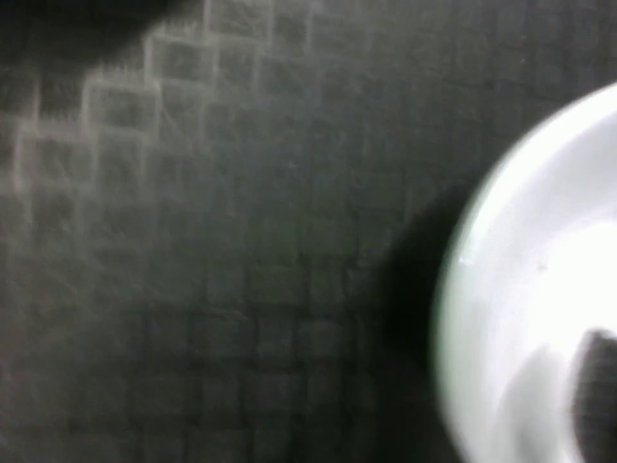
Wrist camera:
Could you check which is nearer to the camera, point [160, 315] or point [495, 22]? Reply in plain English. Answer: Between point [160, 315] and point [495, 22], the one more in the foreground is point [160, 315].
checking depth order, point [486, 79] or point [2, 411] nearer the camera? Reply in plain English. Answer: Between point [486, 79] and point [2, 411], the one more in the foreground is point [2, 411].
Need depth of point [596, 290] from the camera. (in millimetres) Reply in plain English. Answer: The camera sees point [596, 290] at a depth of 141 millimetres.
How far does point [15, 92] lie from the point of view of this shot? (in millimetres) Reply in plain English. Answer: Looking through the camera, point [15, 92] is about 105 millimetres away.
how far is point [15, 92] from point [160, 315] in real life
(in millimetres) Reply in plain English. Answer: From point [160, 315] to point [15, 92] it is 49 millimetres.
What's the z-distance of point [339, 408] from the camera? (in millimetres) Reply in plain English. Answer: Point [339, 408] is at a depth of 124 millimetres.
